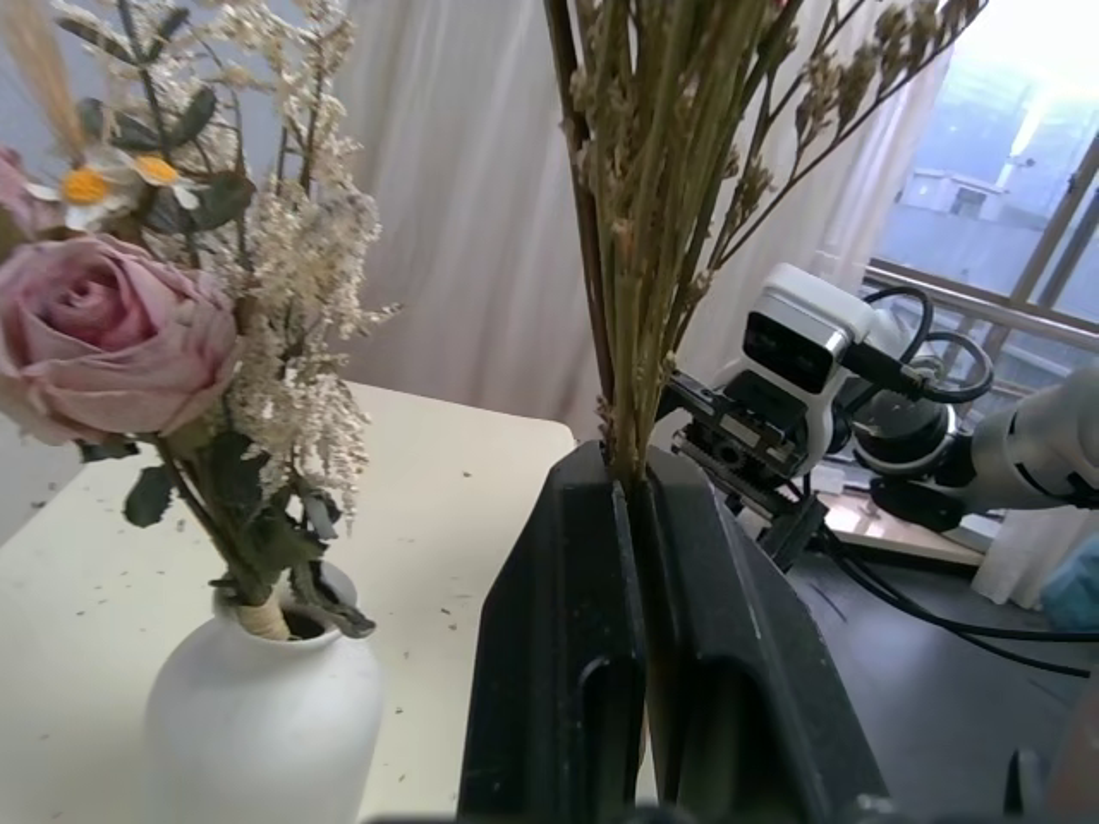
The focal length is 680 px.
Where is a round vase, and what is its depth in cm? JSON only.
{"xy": [261, 728], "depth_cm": 21.6}
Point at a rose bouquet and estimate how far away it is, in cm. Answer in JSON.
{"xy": [181, 282], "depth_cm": 15.4}
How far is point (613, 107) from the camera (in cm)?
7.3
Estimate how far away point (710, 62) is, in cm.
7.0
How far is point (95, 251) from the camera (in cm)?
14.5
